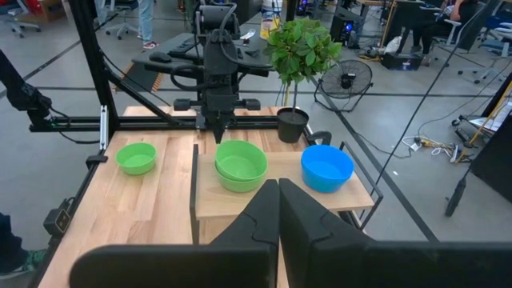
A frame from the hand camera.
> What is the depth value of the blue mini bowl in millimetres? Roughly is fine.
The blue mini bowl sits about 627mm away.
> will need to grip the blue mini bowl, how wide is it
Report lengths in millimetres. Roughly is fine.
That'd be about 118mm.
